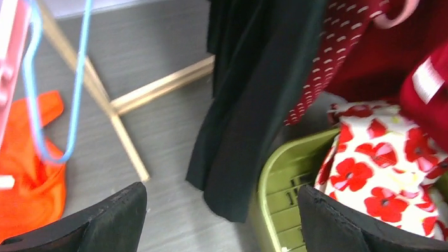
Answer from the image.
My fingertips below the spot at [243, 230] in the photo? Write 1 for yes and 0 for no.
0.
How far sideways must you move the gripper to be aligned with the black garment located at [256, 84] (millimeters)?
The TCP must translate sideways to align with the black garment located at [256, 84], by 24 millimeters to the right.
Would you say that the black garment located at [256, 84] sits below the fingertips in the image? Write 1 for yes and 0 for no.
0.
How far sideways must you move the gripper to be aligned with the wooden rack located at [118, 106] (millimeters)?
The TCP must translate sideways to align with the wooden rack located at [118, 106], by 186 millimeters to the left.
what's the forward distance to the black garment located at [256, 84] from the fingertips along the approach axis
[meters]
Projected onto the approach axis, the distance from the fingertips to the black garment located at [256, 84] comes to 0.072 meters.
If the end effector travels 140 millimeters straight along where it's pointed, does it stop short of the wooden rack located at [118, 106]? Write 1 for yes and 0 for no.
1
